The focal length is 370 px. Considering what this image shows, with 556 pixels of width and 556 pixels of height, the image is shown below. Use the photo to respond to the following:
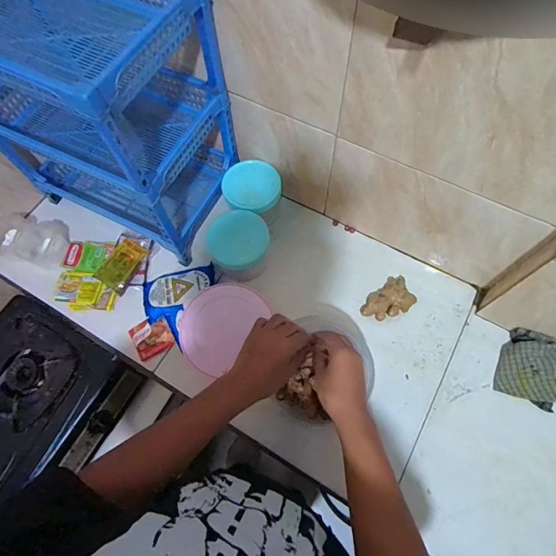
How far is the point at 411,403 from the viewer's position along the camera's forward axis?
2.344 feet

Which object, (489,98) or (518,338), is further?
(518,338)

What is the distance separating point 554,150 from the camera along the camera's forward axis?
0.471 metres

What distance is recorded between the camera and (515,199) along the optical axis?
1.845 ft

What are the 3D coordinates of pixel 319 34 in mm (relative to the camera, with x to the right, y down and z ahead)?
(58, -338, 514)

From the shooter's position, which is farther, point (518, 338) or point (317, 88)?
point (518, 338)

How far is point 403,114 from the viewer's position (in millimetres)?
547

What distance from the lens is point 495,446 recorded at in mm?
679

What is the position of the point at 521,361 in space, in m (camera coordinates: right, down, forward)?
(0.460, 0.158, 0.699)

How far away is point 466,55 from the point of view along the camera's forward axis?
43.6cm

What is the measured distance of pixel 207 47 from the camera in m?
0.598

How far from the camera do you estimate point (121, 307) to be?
0.807 m

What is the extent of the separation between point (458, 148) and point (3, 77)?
0.817 metres

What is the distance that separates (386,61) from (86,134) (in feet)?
2.211

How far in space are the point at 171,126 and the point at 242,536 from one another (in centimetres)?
71.2

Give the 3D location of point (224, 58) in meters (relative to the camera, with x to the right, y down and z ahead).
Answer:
(-0.093, -0.379, 0.639)

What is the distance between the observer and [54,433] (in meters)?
0.792

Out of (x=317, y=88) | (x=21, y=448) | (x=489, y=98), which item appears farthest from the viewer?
(x=21, y=448)

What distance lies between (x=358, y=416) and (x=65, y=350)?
691 millimetres

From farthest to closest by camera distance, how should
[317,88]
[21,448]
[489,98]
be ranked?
[21,448] > [317,88] > [489,98]

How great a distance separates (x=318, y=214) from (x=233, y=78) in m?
0.342

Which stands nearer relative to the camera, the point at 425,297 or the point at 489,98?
the point at 489,98

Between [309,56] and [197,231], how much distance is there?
1.472 ft
